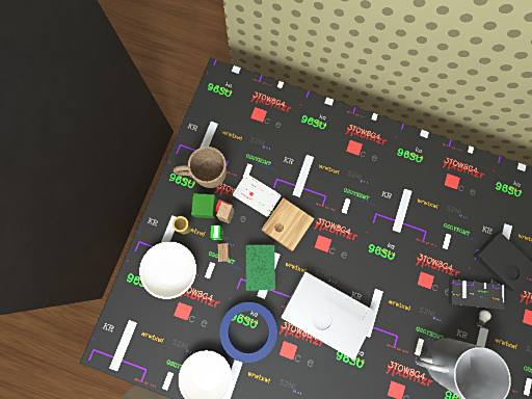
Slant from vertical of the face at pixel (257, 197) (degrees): 90 degrees
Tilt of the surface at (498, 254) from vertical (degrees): 90 degrees
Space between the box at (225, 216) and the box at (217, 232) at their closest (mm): 15 millimeters
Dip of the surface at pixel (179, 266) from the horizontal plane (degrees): 2 degrees
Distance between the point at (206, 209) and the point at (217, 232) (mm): 53 millimeters
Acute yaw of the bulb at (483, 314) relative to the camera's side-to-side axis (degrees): 57 degrees
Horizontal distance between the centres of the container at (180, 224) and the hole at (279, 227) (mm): 190 millimeters
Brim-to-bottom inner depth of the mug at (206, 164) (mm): 62 millimeters
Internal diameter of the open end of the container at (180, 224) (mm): 23 millimeters
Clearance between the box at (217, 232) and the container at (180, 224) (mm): 45 millimeters
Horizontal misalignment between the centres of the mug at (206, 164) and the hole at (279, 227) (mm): 180 millimeters
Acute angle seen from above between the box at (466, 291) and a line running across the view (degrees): 6 degrees
